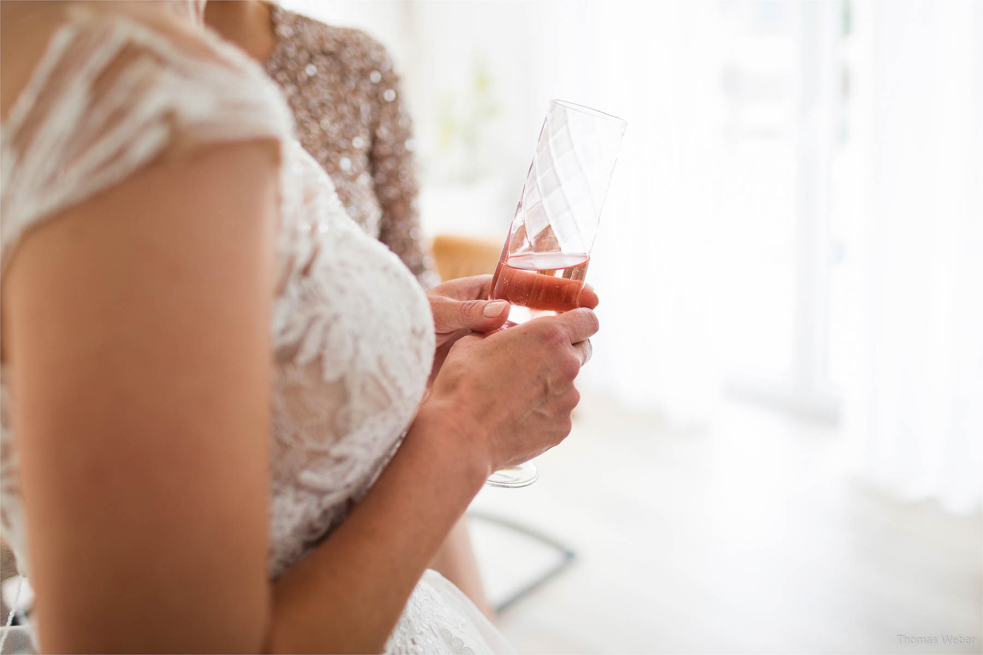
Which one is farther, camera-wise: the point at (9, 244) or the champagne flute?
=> In this photo, of the point at (9, 244) and the champagne flute, the more distant one is the champagne flute.
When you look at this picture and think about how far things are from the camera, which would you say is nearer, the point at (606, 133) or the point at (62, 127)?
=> Looking at the point at (606, 133) and the point at (62, 127), what sits nearer the lens is the point at (62, 127).
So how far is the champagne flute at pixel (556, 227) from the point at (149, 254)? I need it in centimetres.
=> distance from the champagne flute at pixel (556, 227) to the point at (149, 254) is roughly 23.9 cm
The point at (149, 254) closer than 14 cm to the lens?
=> Nope.
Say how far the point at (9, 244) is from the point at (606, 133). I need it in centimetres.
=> The straight-line distance between the point at (9, 244) and the point at (606, 133) is 29.3 cm.
